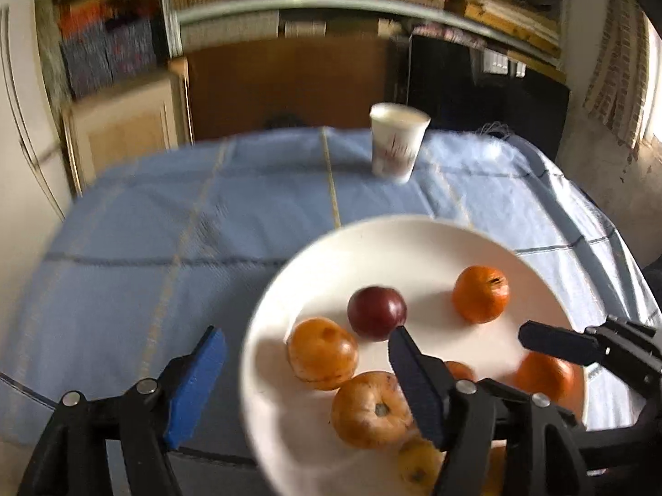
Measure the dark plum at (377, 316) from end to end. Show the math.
True size: about 3.5 cm
Endpoints: (377, 286), (377, 341)
Size in pixels = 341 - 286 = 55 px
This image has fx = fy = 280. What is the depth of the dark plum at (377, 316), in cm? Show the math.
Depth = focal length * true size / size in pixels = 280 * 3.5 / 55 = 17.8 cm
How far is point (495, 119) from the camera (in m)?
0.92
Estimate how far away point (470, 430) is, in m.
0.05
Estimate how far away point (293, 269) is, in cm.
19.6
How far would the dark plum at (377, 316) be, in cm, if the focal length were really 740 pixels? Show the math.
Depth = focal length * true size / size in pixels = 740 * 3.5 / 55 = 47.1 cm
